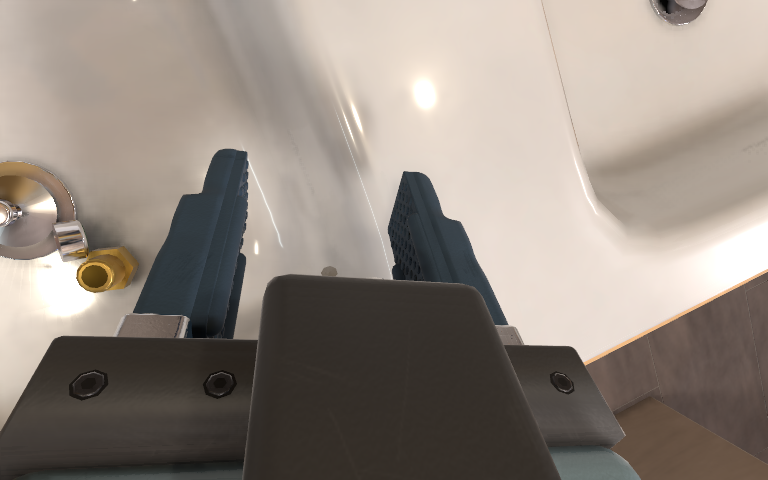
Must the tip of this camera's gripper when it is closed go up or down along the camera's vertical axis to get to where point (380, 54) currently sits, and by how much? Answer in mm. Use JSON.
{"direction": "up", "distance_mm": 72}

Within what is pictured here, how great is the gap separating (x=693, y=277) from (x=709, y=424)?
1.823m

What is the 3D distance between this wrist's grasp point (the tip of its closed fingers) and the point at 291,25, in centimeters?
9.7

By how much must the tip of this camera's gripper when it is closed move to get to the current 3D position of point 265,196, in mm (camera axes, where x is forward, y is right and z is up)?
(125, -58, 12)

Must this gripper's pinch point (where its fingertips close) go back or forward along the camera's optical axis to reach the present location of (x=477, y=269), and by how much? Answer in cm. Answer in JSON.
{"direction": "back", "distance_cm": 4.0}

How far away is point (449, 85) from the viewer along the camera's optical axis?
0.691ft

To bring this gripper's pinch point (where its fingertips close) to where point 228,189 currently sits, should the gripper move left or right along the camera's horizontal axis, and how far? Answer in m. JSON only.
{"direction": "left", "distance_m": 0.023}

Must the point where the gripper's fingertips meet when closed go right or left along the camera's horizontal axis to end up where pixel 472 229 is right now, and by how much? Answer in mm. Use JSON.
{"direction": "right", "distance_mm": 70}

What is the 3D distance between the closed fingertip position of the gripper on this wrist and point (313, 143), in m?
0.083

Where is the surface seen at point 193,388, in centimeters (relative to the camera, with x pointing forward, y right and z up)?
(6.3, -2.9, -2.2)

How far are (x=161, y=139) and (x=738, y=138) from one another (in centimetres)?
44.8

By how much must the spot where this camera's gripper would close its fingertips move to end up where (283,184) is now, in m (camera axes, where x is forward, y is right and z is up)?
(0.121, -0.045, 0.020)

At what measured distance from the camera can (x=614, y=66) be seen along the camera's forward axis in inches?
13.39

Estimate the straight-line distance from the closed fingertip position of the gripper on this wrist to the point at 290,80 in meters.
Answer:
0.097

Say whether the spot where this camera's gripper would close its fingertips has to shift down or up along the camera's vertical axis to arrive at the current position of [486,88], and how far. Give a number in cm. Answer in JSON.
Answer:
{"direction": "up", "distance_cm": 6.1}

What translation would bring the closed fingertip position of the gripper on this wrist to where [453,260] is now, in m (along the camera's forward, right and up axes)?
(-0.039, 0.042, -0.023)

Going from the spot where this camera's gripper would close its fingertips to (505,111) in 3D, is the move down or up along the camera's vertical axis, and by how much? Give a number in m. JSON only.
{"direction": "up", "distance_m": 0.050}

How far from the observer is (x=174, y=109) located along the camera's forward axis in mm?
268

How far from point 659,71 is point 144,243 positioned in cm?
42.5

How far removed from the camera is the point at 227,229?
107 mm
